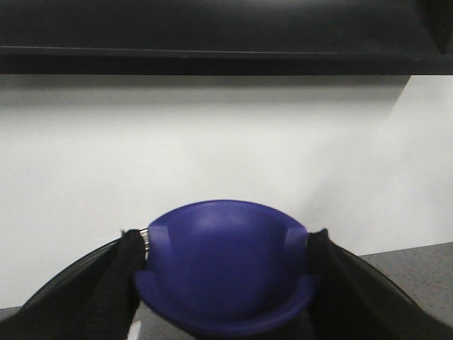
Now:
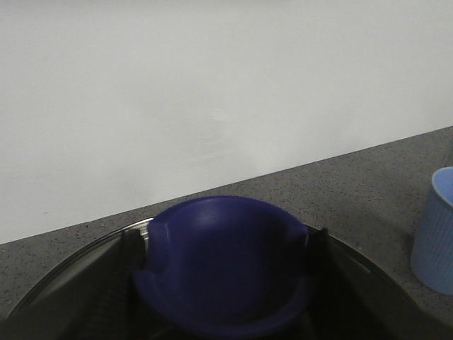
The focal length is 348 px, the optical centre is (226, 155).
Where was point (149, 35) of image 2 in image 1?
[278, 146]
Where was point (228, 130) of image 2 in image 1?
[326, 217]
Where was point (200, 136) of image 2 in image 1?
[303, 220]
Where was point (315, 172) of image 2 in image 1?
[400, 261]
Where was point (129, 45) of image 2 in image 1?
[264, 152]
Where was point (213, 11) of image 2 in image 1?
[325, 130]
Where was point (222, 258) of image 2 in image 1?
moved
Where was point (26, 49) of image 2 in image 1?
[201, 154]
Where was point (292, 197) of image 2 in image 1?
hidden
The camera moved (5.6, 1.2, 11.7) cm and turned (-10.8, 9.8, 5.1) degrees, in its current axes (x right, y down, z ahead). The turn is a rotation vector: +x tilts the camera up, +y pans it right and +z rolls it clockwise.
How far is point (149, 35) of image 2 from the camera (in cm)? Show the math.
Match in image 1: (278, 146)
Lens distortion: small
With the camera's turn undone = (278, 146) rotated by (10.8, -9.8, -5.1) degrees = (215, 78)
Shift in x = 215 - 149 = 66 px
Pixels from centre = 215 - 226 = -11 px
Depth = (focal length * move right - pixels from centre * move ahead) / shift = (348 * 5.6 - (-11) * 11.7) / 66 = (1948.8 - (-128.7)) / 66 = 2077.5 / 66 = 31.5 cm
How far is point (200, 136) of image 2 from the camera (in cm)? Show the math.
Match in image 1: (303, 220)
Lens distortion: small
With the camera's turn undone = (303, 220) rotated by (10.8, -9.8, -5.1) degrees = (244, 149)
Shift in x = 244 - 200 = 44 px
Pixels from centre = 244 - 226 = 18 px
Depth = (focal length * move right - pixels from centre * move ahead) / shift = (348 * 5.6 - 18 * 11.7) / 44 = (1948.8 - 210.6) / 44 = 1738.2 / 44 = 39.5 cm
